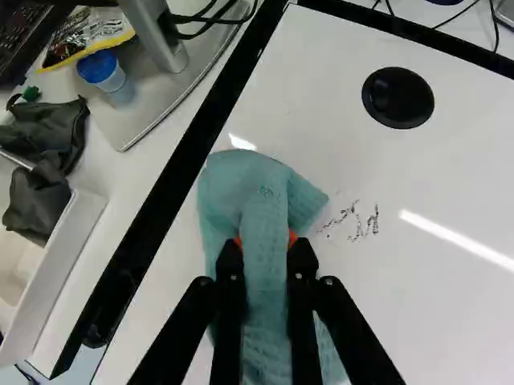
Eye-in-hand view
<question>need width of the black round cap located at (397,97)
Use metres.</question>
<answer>The black round cap located at (397,97): about 0.091 metres.</answer>
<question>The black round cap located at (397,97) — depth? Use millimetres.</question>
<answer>235 millimetres, roughly.</answer>
